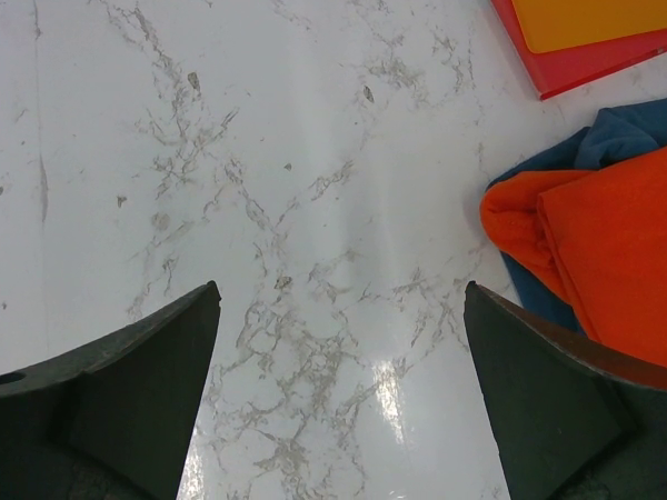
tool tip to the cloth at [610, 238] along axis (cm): 8.5
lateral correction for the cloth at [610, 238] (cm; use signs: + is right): +16.3
